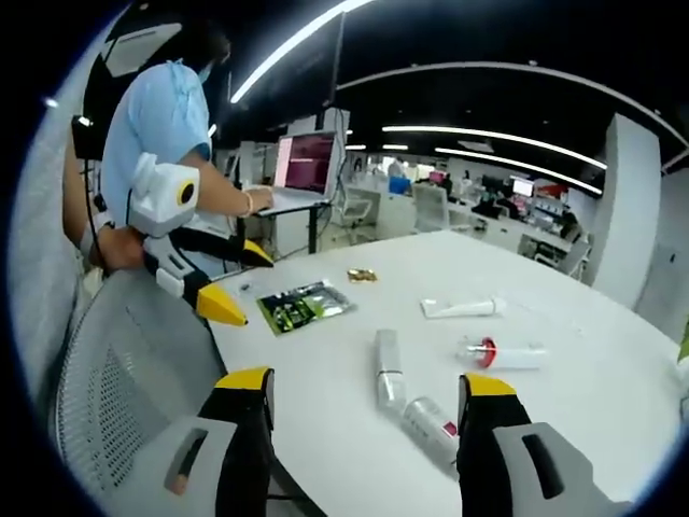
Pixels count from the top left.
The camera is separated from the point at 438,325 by 37.4 centimetres.
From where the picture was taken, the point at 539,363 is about 26.7 centimetres away.
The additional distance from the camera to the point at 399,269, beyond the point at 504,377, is 33.1 centimetres.
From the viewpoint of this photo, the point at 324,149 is 67.0 centimetres away.
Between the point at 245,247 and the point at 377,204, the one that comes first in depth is the point at 245,247.
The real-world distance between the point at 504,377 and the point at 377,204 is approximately 313.0 centimetres.
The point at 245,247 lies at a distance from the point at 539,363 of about 47.9 centimetres.
